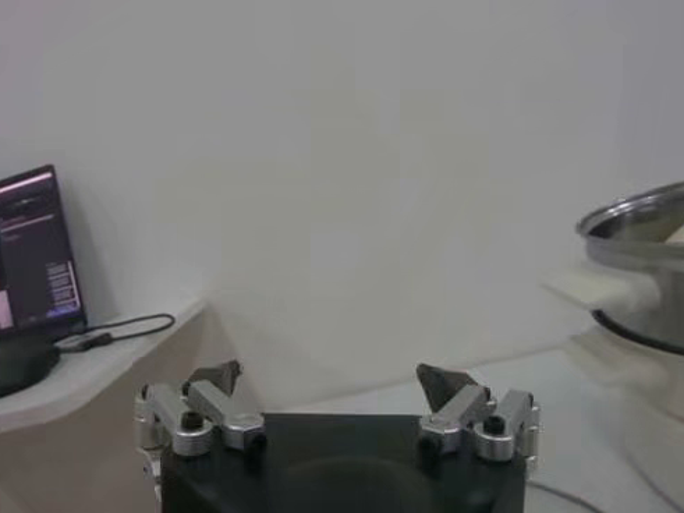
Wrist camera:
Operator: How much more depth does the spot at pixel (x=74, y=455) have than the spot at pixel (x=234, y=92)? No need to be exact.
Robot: It's 12 cm deeper.
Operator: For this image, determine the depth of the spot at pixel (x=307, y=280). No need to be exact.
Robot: The spot at pixel (x=307, y=280) sits about 69 cm away.
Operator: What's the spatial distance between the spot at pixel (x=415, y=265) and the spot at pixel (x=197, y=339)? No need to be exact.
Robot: 36 cm or so.
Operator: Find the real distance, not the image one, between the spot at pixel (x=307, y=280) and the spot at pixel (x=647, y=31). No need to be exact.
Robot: I get 55 cm.
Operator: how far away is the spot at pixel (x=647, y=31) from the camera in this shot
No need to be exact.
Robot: The spot at pixel (x=647, y=31) sits about 60 cm away.
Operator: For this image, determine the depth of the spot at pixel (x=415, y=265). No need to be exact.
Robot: Its depth is about 67 cm.
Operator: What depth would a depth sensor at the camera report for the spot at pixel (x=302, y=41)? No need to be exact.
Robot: Roughly 64 cm.
